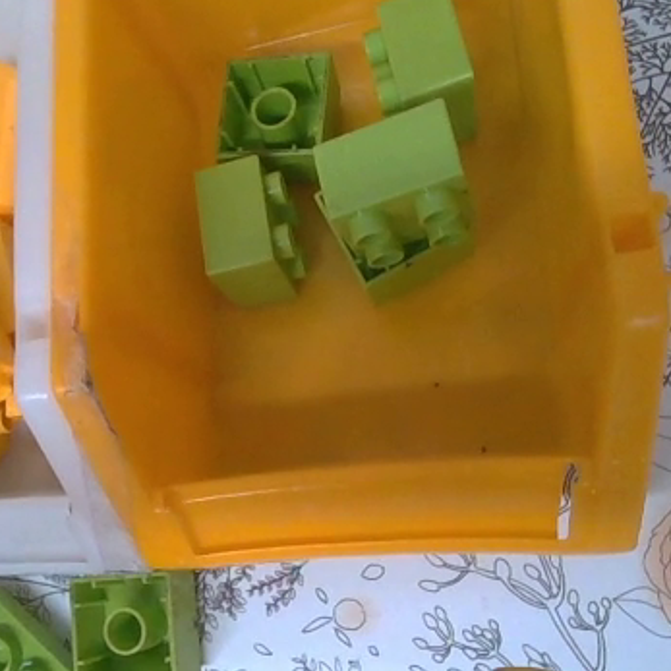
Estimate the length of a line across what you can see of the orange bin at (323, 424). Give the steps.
Real size ≈ 12.2 cm
Edge pixels: (53, 261), (662, 261)
Size in pixels = 662 - 53 = 609 px
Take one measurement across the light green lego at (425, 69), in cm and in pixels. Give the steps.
Real size ≈ 2.5 cm
Edge pixels: (375, 85), (469, 56)
Size in pixels = √((469 - 375)² + (85 - 56)²) = 98 px
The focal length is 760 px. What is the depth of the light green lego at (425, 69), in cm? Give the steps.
Depth = focal length · real size / size in pixels = 760 · 2.5 / 98 = 19.4 cm
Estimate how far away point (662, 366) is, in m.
0.14
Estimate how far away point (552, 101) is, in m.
0.16
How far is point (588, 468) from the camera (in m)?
0.16
